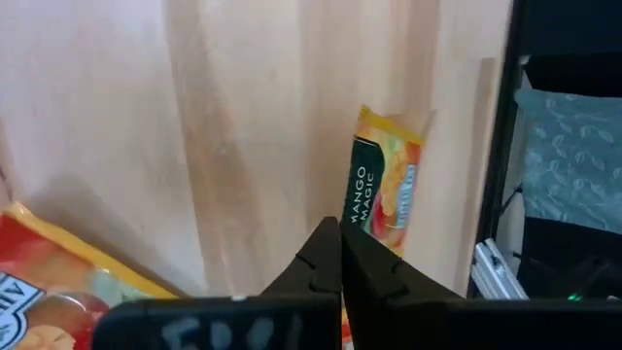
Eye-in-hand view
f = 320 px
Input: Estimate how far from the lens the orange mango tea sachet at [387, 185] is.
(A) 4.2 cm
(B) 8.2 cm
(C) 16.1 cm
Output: (C) 16.1 cm
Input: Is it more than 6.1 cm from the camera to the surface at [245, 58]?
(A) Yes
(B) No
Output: (A) Yes
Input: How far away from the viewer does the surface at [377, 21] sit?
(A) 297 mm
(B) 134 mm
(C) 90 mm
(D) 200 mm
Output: (B) 134 mm
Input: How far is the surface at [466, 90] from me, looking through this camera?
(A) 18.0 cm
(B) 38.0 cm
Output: (A) 18.0 cm
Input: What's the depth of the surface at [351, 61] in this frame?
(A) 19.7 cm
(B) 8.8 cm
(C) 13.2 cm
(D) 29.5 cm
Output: (C) 13.2 cm
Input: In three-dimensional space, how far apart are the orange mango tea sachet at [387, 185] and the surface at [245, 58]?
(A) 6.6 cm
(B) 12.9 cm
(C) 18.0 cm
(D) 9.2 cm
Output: (D) 9.2 cm
